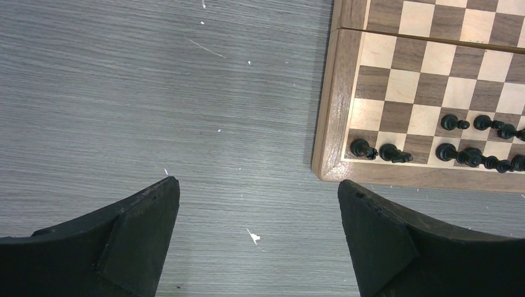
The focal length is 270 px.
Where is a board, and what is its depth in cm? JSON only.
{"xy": [402, 80], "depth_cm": 25.2}
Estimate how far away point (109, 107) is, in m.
0.254
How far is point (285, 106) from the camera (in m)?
0.273
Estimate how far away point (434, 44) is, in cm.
24.7
